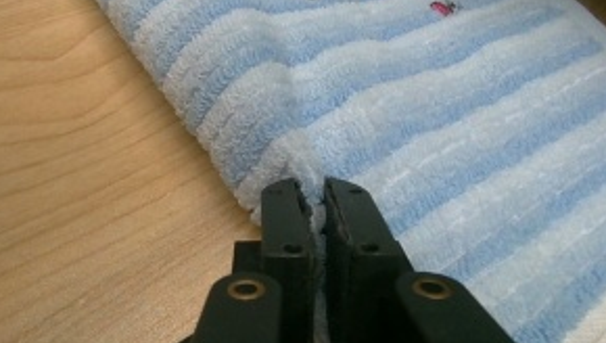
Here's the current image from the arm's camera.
From the camera, how far is pixel (523, 90)? Reply in plain English.
Close to 14.3 cm.
What is the depth value of pixel (55, 318)? Reply in plain English.
It's about 9.5 cm away.
What distance is pixel (136, 270) from the camera at? Reply in plain English.
It's roughly 10.5 cm from the lens.
